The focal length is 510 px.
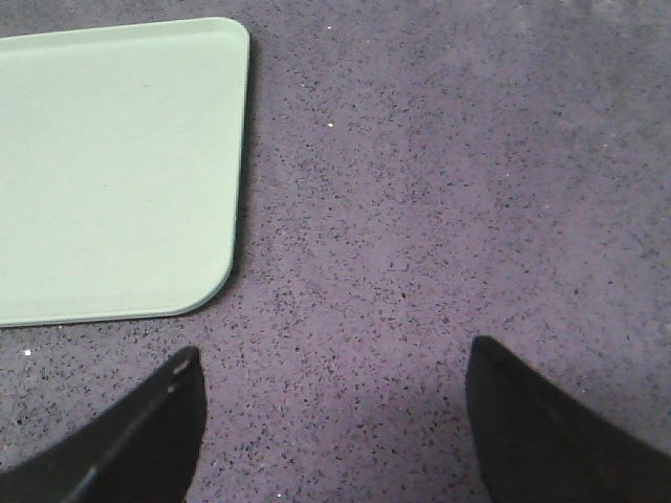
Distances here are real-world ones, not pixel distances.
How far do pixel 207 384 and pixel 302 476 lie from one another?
68 mm

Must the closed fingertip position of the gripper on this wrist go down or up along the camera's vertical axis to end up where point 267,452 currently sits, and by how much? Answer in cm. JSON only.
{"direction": "down", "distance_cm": 7.4}

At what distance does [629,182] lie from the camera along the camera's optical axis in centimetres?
32.4

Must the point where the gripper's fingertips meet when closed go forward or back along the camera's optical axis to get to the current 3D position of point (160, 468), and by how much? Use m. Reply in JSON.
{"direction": "back", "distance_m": 0.029}

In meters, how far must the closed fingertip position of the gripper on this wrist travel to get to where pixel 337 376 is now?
0.164

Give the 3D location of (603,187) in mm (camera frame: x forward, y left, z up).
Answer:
(324, -169, 33)

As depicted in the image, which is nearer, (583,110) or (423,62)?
(583,110)

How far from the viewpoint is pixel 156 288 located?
0.310 metres

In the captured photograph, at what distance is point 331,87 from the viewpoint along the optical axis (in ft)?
1.302

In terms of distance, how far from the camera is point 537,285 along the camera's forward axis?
0.292 meters

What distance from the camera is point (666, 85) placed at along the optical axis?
366 millimetres

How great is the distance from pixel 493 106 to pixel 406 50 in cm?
8.9

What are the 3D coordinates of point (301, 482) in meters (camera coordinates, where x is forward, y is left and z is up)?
(0.249, 0.015, -0.117)

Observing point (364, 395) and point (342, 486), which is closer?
point (342, 486)

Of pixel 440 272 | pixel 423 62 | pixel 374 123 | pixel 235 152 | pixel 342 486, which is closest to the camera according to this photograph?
pixel 342 486

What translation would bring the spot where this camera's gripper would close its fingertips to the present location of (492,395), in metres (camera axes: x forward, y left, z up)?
(-0.018, -0.027, 0.002)

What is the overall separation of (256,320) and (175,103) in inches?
7.74

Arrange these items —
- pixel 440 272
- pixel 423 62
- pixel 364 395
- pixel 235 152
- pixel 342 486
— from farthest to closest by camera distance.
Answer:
1. pixel 423 62
2. pixel 235 152
3. pixel 440 272
4. pixel 364 395
5. pixel 342 486

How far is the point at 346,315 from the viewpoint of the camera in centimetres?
29.3

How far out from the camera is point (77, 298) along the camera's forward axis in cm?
31.1

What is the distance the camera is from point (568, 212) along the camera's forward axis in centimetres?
31.7

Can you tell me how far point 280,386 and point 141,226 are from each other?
0.470ft

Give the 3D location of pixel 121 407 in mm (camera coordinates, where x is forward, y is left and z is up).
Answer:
(87, 35, -28)

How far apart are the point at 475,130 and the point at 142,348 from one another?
25.7 cm

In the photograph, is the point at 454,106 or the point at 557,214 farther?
the point at 454,106

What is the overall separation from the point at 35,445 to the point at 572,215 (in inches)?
12.86

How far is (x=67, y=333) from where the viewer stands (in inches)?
11.92
